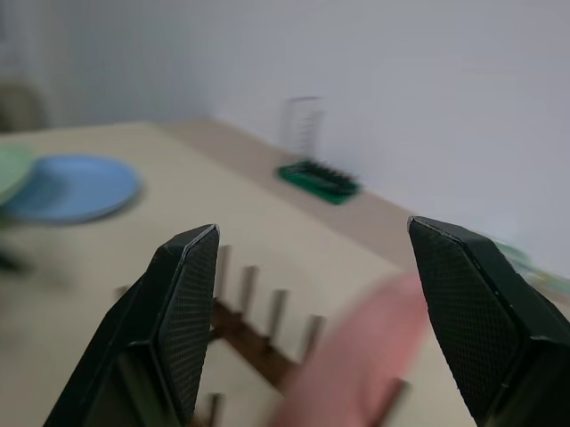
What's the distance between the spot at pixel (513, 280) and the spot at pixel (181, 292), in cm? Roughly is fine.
6 cm.
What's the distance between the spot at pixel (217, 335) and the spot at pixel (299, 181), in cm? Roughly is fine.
40 cm.
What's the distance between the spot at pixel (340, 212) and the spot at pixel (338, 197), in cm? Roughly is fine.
3 cm.
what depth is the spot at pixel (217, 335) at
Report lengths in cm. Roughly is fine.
35 cm.
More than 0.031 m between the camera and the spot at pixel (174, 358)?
Yes.
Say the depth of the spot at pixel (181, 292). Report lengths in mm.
69 mm.
